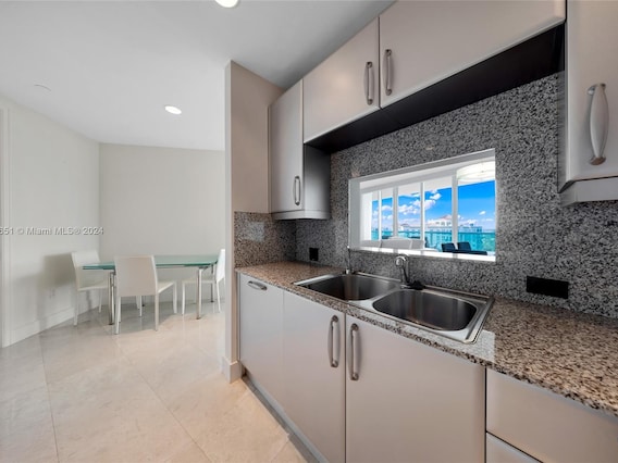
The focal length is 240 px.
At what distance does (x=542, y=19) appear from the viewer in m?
0.74

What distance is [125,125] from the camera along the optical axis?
119 inches

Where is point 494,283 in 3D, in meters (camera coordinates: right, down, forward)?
(0.89, 0.25, 1.12)

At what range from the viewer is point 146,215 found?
3.76 m

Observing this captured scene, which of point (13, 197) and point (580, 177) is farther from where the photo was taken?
point (13, 197)

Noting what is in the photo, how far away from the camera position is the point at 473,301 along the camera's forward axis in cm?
107

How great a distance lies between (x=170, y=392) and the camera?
1702mm

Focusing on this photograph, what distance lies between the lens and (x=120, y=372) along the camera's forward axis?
195 centimetres

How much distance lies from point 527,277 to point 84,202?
15.4 ft

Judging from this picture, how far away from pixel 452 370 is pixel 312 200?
134cm

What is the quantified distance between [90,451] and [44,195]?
2.88 m

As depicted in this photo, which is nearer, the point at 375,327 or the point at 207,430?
the point at 375,327

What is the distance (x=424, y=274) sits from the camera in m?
1.38

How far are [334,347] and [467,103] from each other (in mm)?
1360

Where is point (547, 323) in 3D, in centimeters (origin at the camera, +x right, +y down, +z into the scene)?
(82, 31, 79)

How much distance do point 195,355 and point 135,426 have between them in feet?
2.59

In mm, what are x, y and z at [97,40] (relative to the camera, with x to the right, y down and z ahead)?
(-1438, -1303, 1641)

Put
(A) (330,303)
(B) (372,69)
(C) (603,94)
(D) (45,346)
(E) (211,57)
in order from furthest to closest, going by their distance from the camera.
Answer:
(D) (45,346) → (E) (211,57) → (B) (372,69) → (A) (330,303) → (C) (603,94)

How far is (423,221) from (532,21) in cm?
117

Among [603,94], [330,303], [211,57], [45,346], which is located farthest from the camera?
[45,346]

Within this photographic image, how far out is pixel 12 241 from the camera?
244 centimetres

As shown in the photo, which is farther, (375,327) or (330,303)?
(330,303)

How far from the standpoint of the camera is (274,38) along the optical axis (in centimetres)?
159
